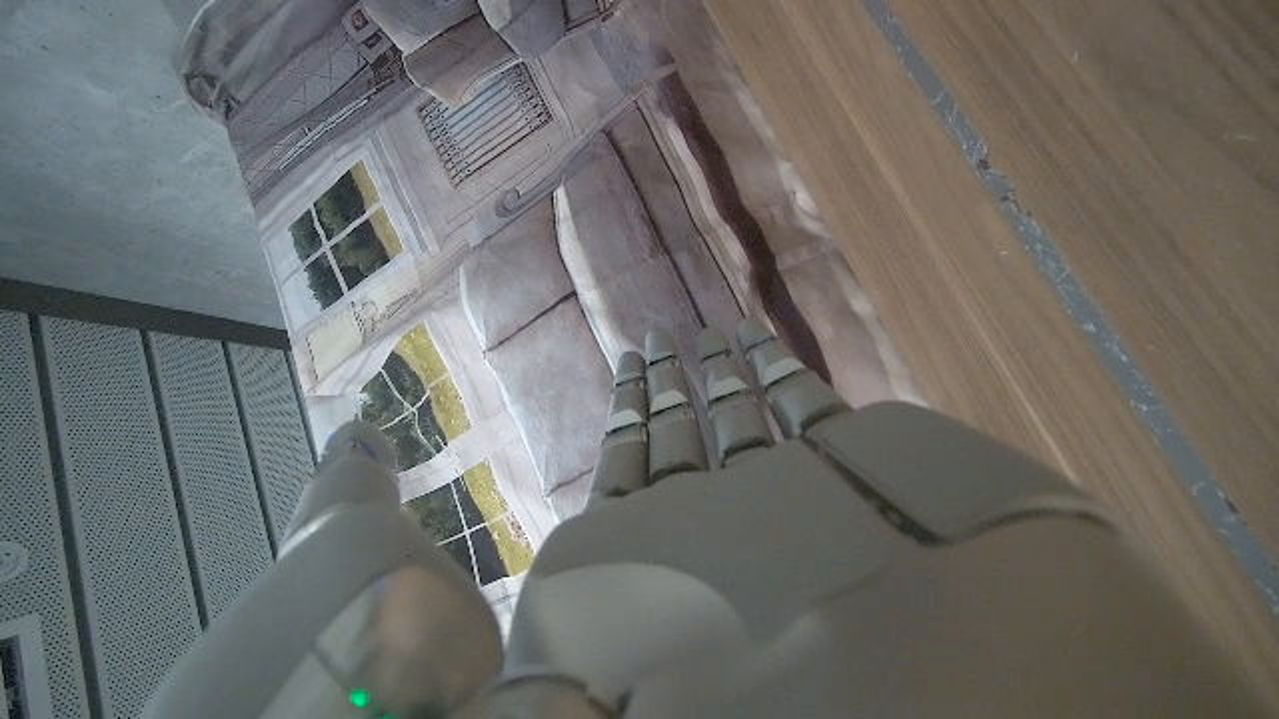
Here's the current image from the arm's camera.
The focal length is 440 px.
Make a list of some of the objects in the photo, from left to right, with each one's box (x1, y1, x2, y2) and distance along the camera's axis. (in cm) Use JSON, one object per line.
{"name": "grey perforated panel", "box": [40, 318, 198, 717], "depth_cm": 99.3}
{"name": "grey perforated panel", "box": [150, 334, 272, 621], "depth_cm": 120.8}
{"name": "grey perforated panel", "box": [228, 344, 314, 541], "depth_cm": 140.9}
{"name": "brown wooden panel", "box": [705, 0, 1279, 689], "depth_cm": 34.1}

